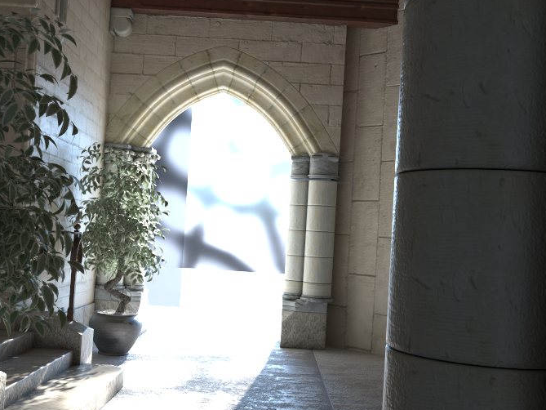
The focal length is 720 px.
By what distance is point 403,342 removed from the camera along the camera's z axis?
3.00ft

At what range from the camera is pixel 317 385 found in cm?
482

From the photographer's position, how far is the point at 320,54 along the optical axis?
6595 mm

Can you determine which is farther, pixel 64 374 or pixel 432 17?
pixel 64 374

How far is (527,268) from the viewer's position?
84cm

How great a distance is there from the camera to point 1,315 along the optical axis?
2.21 m

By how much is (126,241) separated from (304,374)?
63.5 inches

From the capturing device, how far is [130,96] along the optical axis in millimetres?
6568

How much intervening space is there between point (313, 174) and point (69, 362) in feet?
9.77

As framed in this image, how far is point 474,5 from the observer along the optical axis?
0.88 metres

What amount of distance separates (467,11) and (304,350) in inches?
223

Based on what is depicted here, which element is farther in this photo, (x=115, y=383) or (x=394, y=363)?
(x=115, y=383)

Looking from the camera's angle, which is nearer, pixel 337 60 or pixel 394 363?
pixel 394 363

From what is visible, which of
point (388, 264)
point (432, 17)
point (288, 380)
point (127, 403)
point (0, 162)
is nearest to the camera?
point (432, 17)

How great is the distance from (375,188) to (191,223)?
2668mm

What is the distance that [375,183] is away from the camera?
6.51 meters

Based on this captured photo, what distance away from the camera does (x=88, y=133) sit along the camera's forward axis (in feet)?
19.5

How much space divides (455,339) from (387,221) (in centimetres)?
559

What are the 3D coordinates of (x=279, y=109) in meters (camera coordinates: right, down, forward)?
(0.06, -0.88, 6.68)

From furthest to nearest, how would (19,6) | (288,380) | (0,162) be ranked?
(288,380)
(19,6)
(0,162)

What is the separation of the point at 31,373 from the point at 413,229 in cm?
317

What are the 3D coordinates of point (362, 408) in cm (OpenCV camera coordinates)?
(53, 119, 423)

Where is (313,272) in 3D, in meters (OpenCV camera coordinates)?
(0.37, 0.60, 6.47)
